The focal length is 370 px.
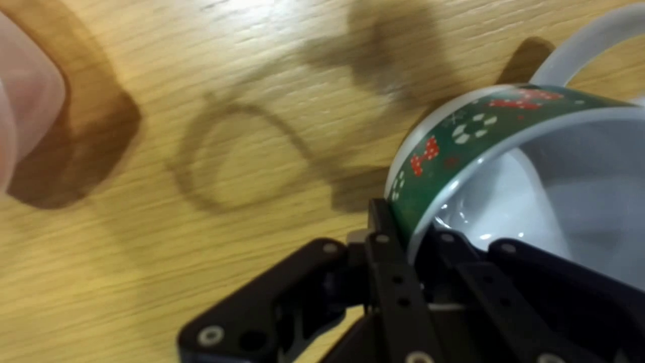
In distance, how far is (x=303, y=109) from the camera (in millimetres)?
209

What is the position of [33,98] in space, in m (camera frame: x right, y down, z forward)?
(-0.148, -0.043, 0.188)

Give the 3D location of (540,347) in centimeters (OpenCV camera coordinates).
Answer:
(4.2, 3.2, 7.2)

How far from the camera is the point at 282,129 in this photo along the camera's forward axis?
8.42 inches

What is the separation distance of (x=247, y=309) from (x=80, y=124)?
18.9 centimetres

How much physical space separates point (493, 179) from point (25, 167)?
0.279 metres

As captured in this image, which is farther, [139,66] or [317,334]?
[139,66]

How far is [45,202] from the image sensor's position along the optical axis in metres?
0.241

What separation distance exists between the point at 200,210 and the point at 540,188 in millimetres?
197

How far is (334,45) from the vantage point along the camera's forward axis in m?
0.194

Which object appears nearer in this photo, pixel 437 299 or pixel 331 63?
pixel 437 299

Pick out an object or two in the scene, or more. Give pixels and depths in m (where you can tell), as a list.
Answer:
- white glare (254, 7)
- green-banded mug (529, 176): 0.190 m

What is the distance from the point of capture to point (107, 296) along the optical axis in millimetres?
273

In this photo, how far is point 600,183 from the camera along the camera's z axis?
166 mm

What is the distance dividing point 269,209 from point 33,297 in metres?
0.199

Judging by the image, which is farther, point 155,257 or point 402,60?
point 155,257

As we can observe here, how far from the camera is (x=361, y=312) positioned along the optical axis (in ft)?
0.873

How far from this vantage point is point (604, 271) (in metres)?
0.171
